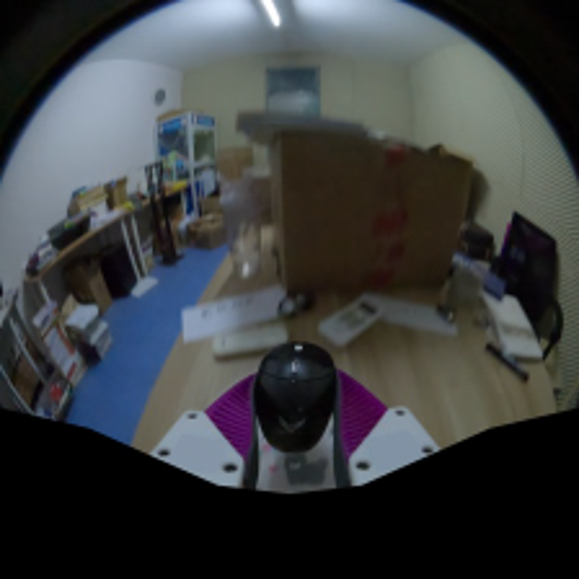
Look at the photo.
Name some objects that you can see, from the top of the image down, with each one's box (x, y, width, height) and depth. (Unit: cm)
1. large cardboard box: [271, 129, 202, 163]; 37.1 cm
2. white paper sheet: [202, 168, 13, 28]; 295.4 cm
3. clear plastic bottle: [220, 173, 41, 106]; 44.6 cm
4. large cardboard box: [103, 178, 26, 31]; 164.6 cm
5. large cardboard box: [202, 196, 20, 19]; 275.1 cm
6. large cardboard box: [189, 215, 36, 33]; 237.8 cm
7. white paper sheet: [181, 284, 103, 60]; 40.6 cm
8. white paper sheet: [372, 295, 86, 41]; 40.2 cm

